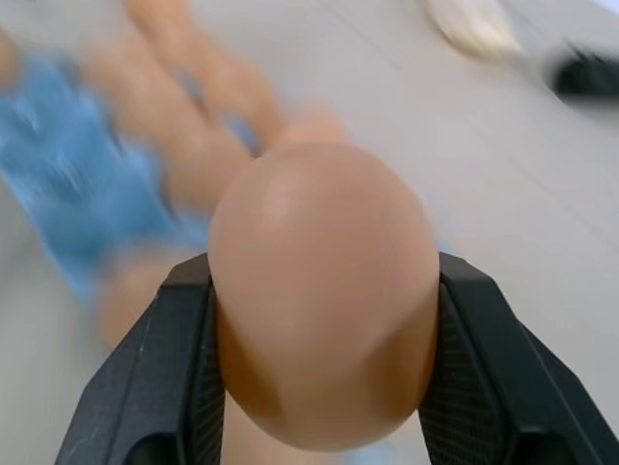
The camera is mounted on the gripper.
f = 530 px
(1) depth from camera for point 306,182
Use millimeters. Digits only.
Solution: 76
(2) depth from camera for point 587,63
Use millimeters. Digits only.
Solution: 418
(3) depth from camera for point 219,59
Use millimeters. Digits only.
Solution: 271
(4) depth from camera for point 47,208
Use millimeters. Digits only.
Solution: 197
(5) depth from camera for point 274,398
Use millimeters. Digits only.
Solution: 74
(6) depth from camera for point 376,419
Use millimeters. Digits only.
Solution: 75
